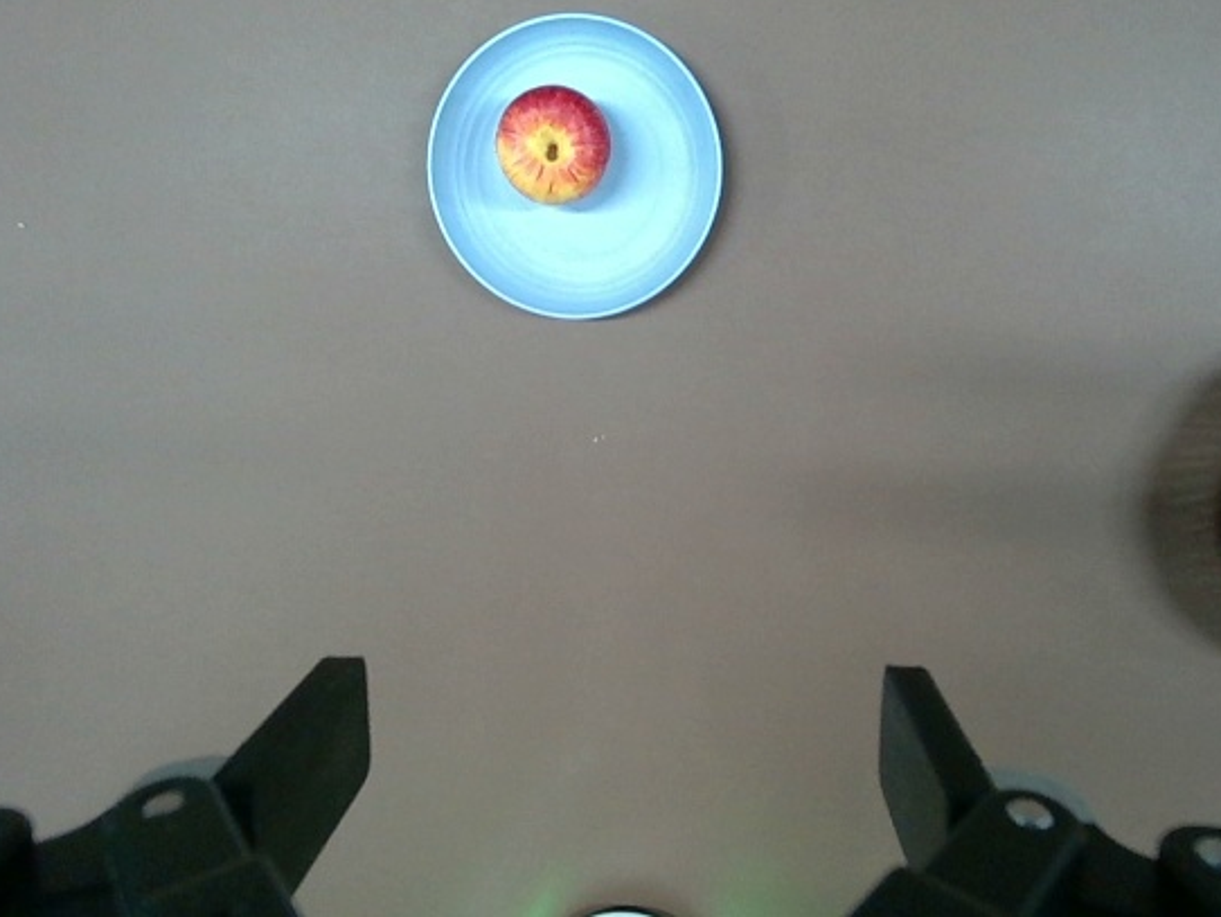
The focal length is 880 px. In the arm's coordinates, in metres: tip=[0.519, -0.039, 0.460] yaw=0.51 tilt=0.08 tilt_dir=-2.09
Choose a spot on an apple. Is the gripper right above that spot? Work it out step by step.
Apple: at (550, 145)
Spot straight below the gripper: (709, 389)
Gap right in the picture ~ -0.094 m
Gap up in the picture ~ 0.164 m
Picture right, in the arm's axes = (cos(yaw), sin(yaw)) = (cos(0.51), sin(0.51)) = (0.873, 0.488)
Picture up, in the arm's axes = (-sin(yaw), cos(yaw)) = (-0.488, 0.873)
Move = gap right * picture right + gap up * picture up = -0.094 * (0.873, 0.488) + 0.164 * (-0.488, 0.873) = (-0.162, 0.097) m
New position = tip + move = (0.519, -0.039) + (-0.162, 0.097) = (0.357, 0.058) m
Distance to move = sqrt((-0.162)**2 + 0.097**2) = 0.189 m
Lined up (within 0.02 m)? 0.189 >= 0.02, so no
